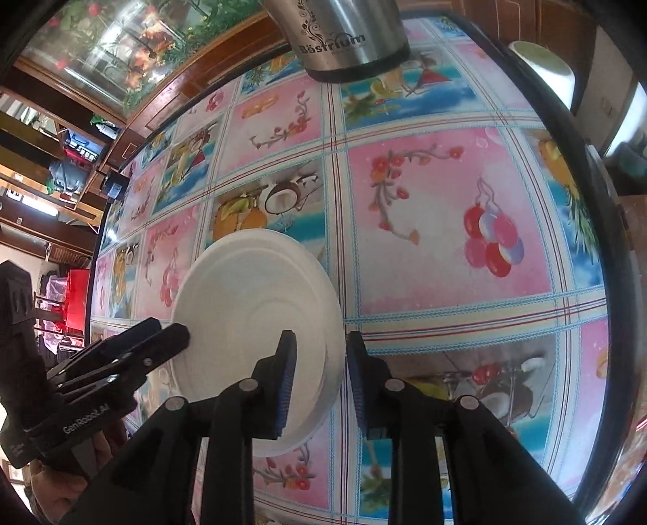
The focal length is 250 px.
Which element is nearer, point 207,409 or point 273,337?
point 207,409

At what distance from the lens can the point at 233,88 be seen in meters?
0.289

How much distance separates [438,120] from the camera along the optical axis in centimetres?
15.1

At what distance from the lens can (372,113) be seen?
0.177 metres

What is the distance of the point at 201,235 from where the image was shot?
0.741 feet

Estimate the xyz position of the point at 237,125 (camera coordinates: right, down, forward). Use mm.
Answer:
(-102, -181, 253)

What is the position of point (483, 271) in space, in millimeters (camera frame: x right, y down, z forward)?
(93, -1, 122)

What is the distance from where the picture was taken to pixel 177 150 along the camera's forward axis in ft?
1.018

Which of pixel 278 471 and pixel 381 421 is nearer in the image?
pixel 381 421

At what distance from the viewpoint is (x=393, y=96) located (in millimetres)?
173

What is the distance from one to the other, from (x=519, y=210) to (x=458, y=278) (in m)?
0.064

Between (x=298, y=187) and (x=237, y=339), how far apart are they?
123mm

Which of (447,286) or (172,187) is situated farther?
(172,187)

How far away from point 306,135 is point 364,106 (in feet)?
0.194

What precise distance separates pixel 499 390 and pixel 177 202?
36.0 centimetres

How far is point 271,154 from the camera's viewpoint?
8.32 inches

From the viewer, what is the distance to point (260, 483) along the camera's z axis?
145 millimetres
